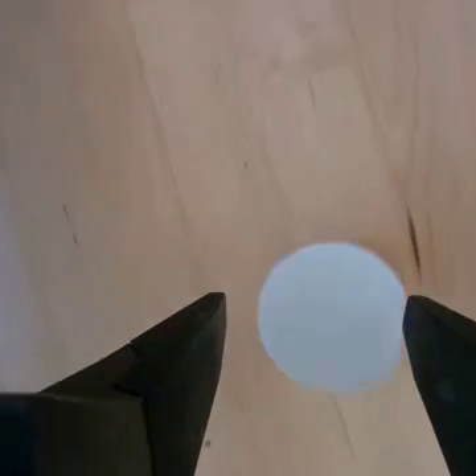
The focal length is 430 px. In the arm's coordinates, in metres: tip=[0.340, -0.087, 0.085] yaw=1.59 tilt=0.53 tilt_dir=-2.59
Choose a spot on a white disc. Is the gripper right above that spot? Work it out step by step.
White disc: pixel (333, 295)
Spot straight below the gripper: (322, 315)
Error right in the image ≈ 0.003 m
Error up in the image ≈ 0.005 m
Image right, in the arm's axes = (cos(yaw), sin(yaw)) = (cos(1.59), sin(1.59)) = (-0.019, 1.000)
Image up, in the arm's axes = (-sin(yaw), cos(yaw)) = (-1.000, -0.019)
Move = error right · image right + error up · image up = 0.003 · (-0.019, 1.000) + 0.005 · (-1.000, -0.019) = (-0.005, 0.003) m
Target = tip + move = (0.340, -0.087) + (-0.005, 0.003) = (0.335, -0.084) m
Distance to move = √((-0.005)² + 0.003²) = 0.006 m
Lined up (within 0.02 m)? 0.006 < 0.02, so yes
